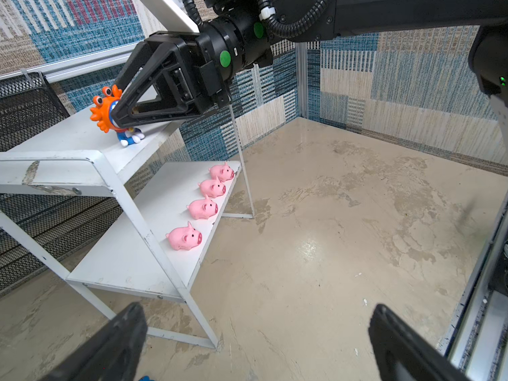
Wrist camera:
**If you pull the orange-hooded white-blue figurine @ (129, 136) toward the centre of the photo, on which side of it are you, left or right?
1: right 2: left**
1: right

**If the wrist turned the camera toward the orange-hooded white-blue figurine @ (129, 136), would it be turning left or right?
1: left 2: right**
1: left

